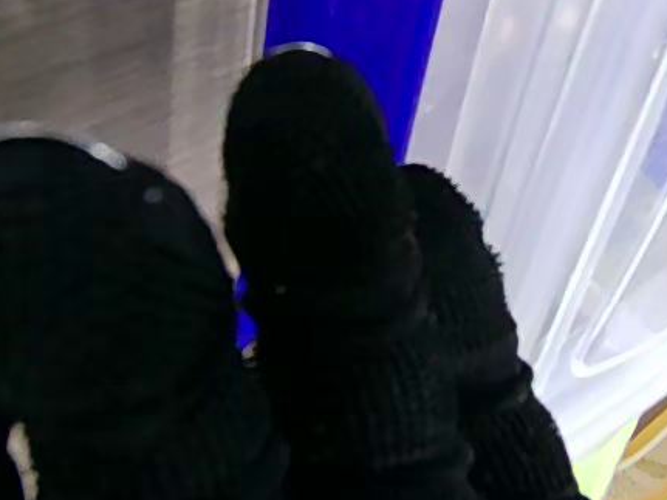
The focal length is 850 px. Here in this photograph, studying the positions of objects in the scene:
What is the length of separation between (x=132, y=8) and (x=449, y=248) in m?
0.08

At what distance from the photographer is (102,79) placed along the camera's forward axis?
0.14 metres

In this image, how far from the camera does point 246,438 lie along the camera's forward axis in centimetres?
6.8

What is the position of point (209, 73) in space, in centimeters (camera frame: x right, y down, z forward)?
(-2.3, -3.3, 15.8)

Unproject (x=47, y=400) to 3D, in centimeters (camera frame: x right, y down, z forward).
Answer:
(-1.9, 1.0, 5.6)

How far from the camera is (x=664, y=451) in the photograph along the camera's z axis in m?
0.57

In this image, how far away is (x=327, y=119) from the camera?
2.94 inches

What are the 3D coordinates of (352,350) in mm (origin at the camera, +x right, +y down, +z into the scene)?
(2, 9, 78)

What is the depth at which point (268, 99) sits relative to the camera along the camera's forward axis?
7.6cm

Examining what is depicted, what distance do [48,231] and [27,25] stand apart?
88mm

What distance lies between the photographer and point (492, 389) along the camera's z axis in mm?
96

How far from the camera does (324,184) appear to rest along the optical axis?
0.07 m

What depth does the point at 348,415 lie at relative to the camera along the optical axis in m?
0.08

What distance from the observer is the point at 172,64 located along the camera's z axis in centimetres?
15.2
